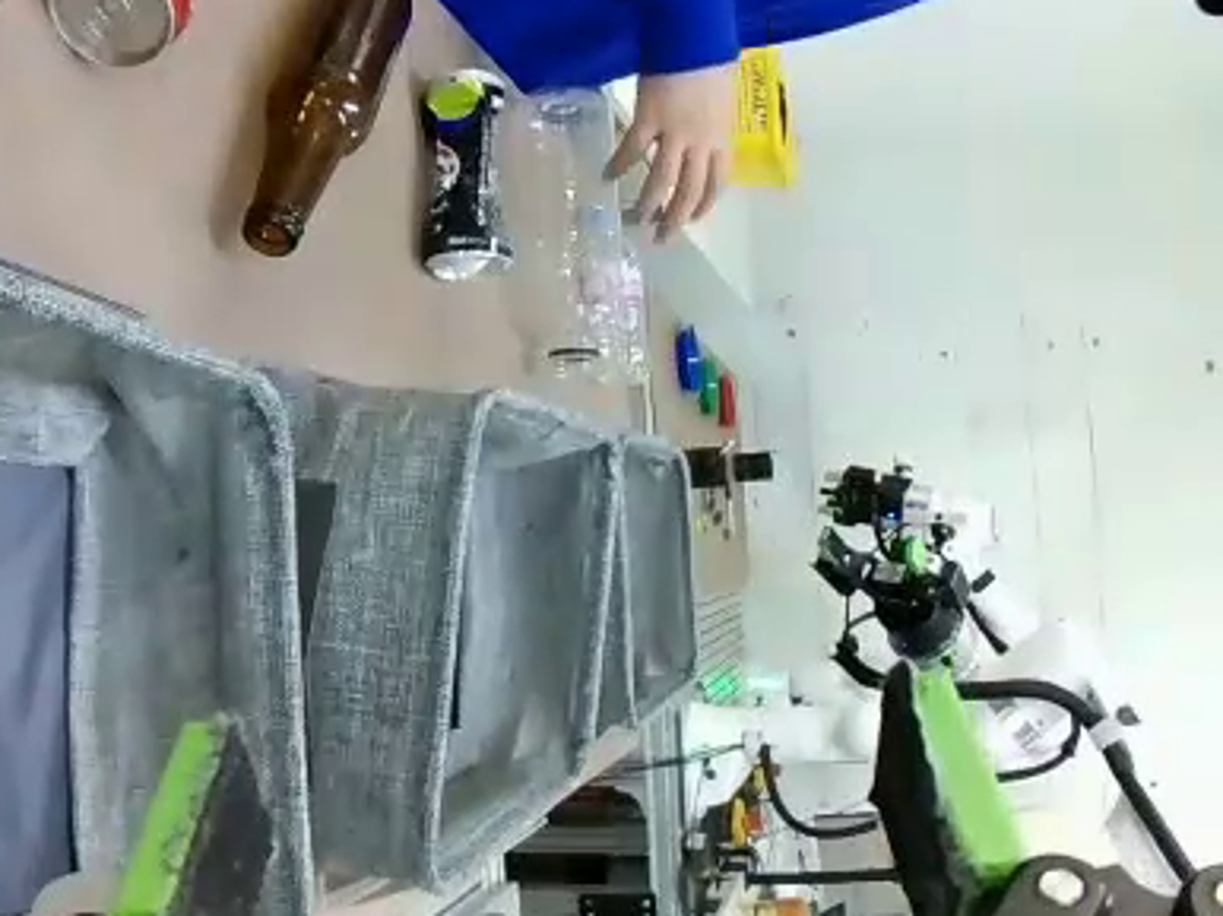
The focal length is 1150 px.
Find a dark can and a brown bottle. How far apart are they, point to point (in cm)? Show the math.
Dark can: pixel (467, 245), depth ≈ 70.8 cm
Brown bottle: pixel (327, 93), depth ≈ 52.9 cm
Difference in the image plane ≈ 7.6 cm
Depth difference = 70.8 - 52.9 = 17.9 cm
Straight-line distance = √(difference in the image plane² + depth difference²) = √(7.6² + 17.9²) = 19.4 cm
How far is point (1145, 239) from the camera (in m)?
2.837
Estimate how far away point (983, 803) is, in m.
0.104
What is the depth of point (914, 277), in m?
3.123
